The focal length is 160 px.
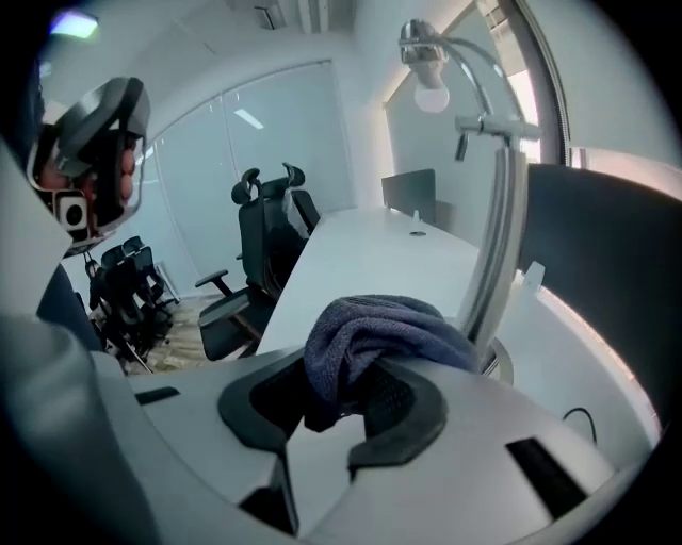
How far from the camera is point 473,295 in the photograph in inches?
4.28

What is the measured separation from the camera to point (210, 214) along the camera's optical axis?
1526 millimetres

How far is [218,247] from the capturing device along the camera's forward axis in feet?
5.595

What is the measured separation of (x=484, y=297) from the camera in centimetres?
10.0

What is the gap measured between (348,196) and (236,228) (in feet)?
4.306

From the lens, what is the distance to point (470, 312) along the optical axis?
0.113 meters

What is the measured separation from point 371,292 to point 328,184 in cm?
147.5

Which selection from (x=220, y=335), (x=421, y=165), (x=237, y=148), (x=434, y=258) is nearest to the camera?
(x=434, y=258)

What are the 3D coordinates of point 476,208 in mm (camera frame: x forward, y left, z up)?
(535, -579, 262)

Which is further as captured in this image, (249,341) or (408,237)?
(249,341)

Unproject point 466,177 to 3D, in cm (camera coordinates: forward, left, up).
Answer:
(54.7, -56.0, 41.2)

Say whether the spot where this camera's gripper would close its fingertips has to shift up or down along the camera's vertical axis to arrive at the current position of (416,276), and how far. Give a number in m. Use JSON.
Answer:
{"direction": "up", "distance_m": 0.037}

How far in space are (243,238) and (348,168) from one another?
1.182 metres

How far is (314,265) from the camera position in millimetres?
522

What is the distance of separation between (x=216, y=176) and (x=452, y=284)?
2.171 meters

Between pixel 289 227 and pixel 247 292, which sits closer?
pixel 247 292

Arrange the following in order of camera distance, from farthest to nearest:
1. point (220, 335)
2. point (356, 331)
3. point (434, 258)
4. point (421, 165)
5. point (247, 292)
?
point (247, 292) > point (421, 165) > point (220, 335) > point (434, 258) > point (356, 331)

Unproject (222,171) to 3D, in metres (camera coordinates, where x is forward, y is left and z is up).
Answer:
(1.338, 1.263, 1.052)

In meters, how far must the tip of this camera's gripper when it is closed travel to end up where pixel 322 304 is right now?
0.236

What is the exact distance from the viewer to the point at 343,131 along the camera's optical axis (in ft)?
4.146

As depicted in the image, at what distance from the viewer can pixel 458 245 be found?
47.6 cm

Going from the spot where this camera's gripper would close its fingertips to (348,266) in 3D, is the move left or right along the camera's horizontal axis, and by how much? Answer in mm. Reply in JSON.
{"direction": "right", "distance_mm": 34}

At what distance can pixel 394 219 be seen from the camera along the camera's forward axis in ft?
2.950

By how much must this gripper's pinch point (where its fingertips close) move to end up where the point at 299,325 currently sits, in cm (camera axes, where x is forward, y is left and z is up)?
(19.0, 7.0, -5.4)

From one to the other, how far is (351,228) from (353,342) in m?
0.838

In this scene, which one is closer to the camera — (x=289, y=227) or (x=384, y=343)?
(x=384, y=343)

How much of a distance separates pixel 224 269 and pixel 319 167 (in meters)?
1.255
